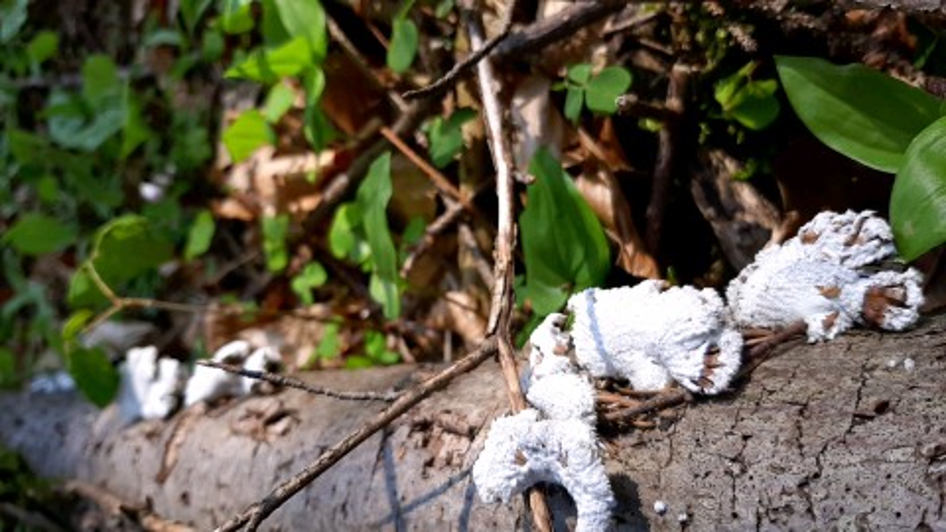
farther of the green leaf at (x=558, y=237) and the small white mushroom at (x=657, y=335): green leaf
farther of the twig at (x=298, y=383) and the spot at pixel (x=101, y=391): spot at pixel (x=101, y=391)
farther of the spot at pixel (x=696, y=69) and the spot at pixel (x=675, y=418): spot at pixel (x=696, y=69)
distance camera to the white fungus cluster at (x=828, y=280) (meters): 0.212
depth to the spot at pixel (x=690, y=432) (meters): 0.208
